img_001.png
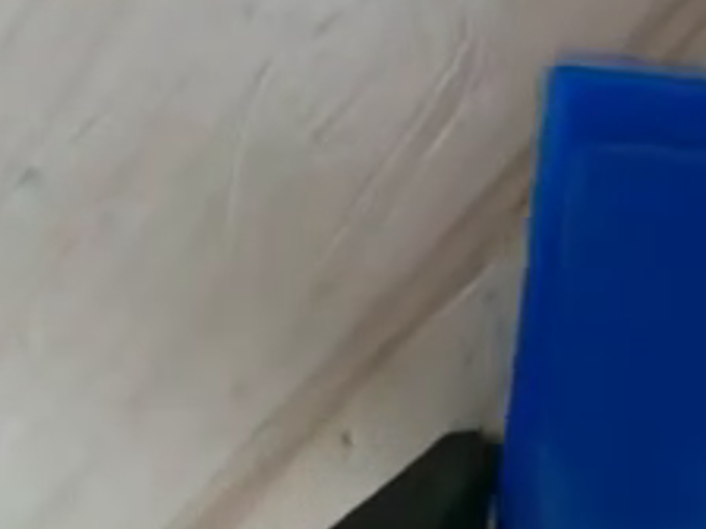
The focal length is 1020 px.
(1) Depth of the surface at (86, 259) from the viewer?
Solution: ~10.7 cm
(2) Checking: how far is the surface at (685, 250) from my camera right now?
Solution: ~8.1 cm
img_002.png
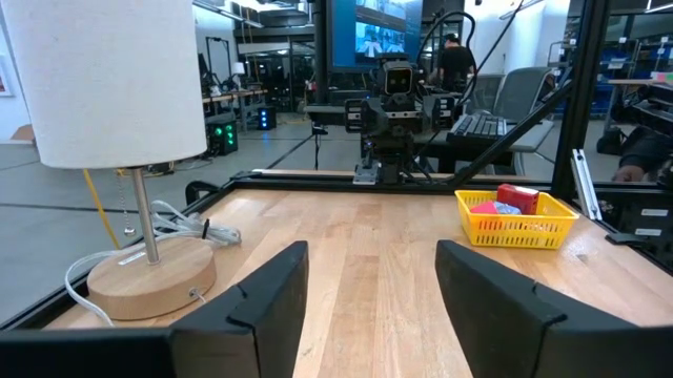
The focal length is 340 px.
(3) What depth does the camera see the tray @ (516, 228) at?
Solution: ~49.0 cm
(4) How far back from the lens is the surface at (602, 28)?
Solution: ~60.8 cm
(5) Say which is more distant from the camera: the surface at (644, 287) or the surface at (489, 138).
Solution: the surface at (489, 138)
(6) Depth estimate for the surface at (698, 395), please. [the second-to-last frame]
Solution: ~8.4 cm
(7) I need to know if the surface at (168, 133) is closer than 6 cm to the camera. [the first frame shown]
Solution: no
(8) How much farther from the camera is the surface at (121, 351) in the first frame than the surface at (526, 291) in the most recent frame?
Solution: 4.1 cm
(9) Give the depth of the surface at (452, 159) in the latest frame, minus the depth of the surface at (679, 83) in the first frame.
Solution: 96.8 cm
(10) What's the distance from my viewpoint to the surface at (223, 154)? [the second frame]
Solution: ~448.9 cm
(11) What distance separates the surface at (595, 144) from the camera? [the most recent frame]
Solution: ~405.1 cm
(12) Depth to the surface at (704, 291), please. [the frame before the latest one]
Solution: ~8.2 cm
